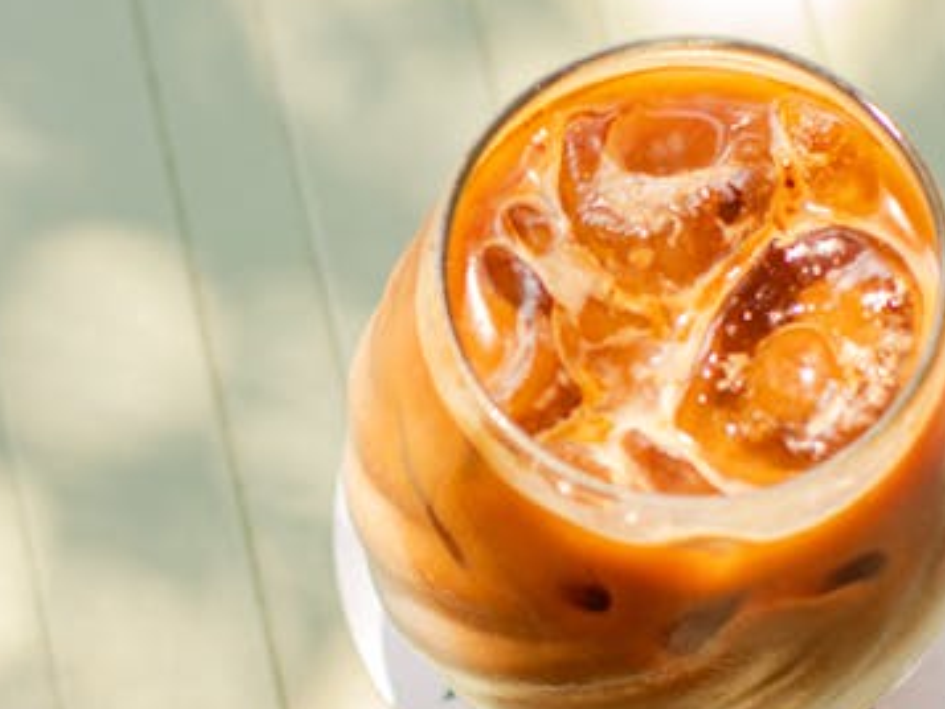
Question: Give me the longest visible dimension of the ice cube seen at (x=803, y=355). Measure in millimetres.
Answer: 37mm.

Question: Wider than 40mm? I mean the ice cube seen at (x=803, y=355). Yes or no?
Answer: No.

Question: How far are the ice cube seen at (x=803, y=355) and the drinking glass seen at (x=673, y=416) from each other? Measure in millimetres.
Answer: 19mm.

